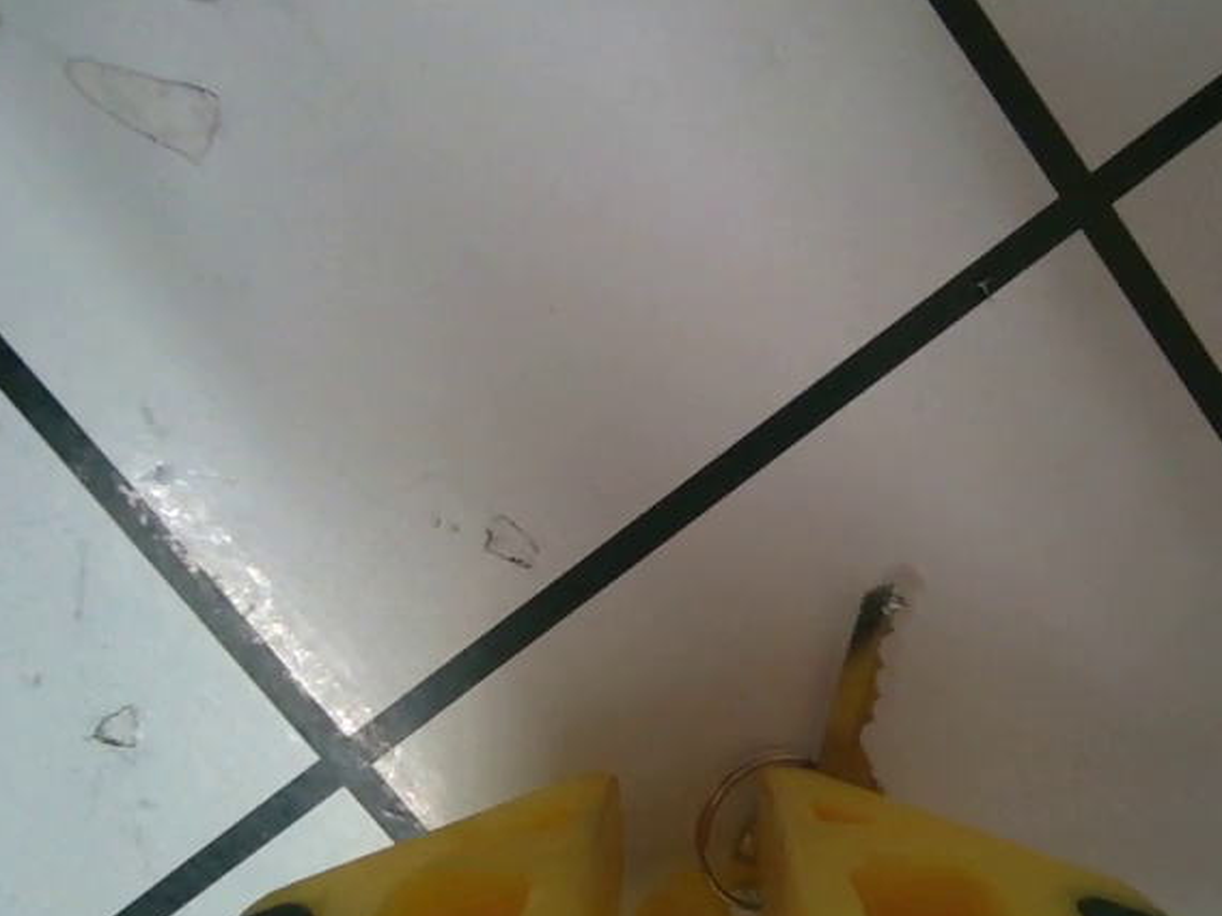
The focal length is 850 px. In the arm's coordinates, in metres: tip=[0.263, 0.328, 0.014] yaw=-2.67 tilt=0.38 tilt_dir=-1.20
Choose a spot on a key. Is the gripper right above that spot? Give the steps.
Key: at (861, 699)
Where the gripper would land: (687, 804)
Error right in the image ≈ 0.020 m
Error up in the image ≈ 0.012 m
Image right, in the arm's axes = (cos(yaw), sin(yaw)) = (cos(-2.67), sin(-2.67)) = (-0.891, -0.454)
Image up, in the arm's axes = (-sin(yaw), cos(yaw)) = (0.454, -0.891)
Move = error right × image right + error up × image up = 0.020 × (-0.891, -0.454) + 0.012 × (0.454, -0.891) = (-0.012, -0.020) m
Target = tip + move = (0.263, 0.328) + (-0.012, -0.020) = (0.251, 0.308) m
Length of the move = √((-0.012)² + (-0.020)²) = 0.023 m
Lined up (within 0.02 m)? 0.023 ≥ 0.02, so no
